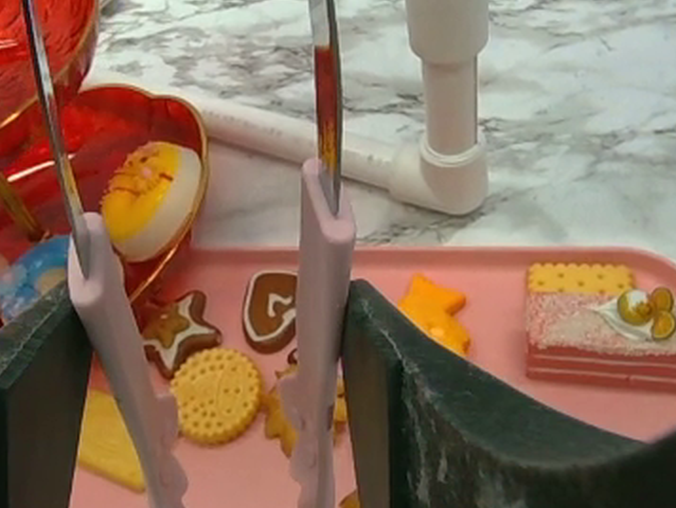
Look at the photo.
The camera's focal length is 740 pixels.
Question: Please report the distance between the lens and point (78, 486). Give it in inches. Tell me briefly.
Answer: Around 13.9 in.

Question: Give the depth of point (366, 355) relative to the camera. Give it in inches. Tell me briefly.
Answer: About 4.7 in from the camera.

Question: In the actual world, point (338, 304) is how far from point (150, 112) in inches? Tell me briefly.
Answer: I get 13.3 in.

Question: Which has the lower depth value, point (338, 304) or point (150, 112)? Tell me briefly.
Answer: Point (338, 304) is in front.

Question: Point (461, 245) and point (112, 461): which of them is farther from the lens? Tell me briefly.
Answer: Point (461, 245) lies farther out.

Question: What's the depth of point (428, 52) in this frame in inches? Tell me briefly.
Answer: Its depth is about 12.6 in.

